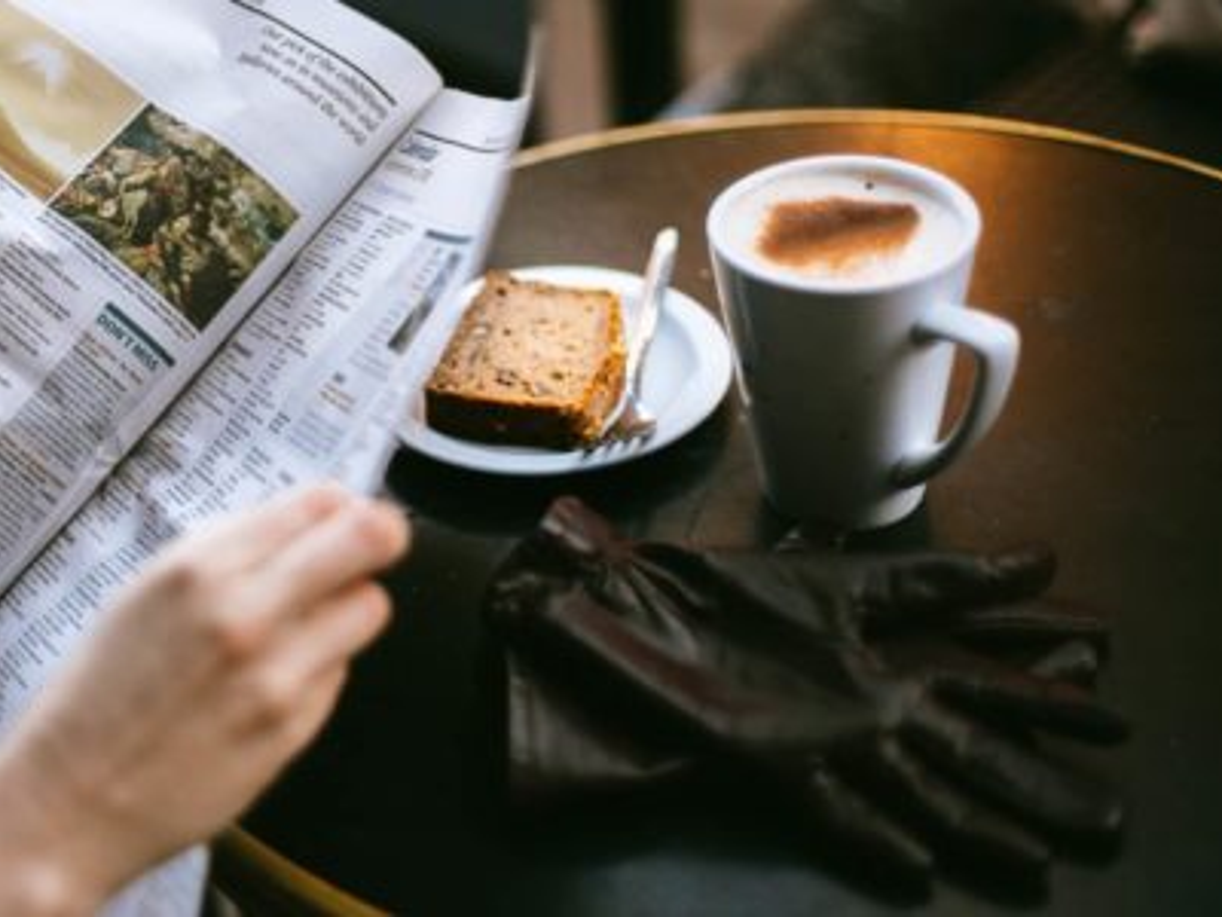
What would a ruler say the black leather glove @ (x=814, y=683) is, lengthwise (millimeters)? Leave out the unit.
222
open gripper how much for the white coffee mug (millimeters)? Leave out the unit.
102
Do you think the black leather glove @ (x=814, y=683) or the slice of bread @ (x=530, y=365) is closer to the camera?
black leather glove
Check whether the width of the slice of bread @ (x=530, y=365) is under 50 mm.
no
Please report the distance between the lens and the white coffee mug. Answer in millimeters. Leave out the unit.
947
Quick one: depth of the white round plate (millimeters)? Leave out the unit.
1083
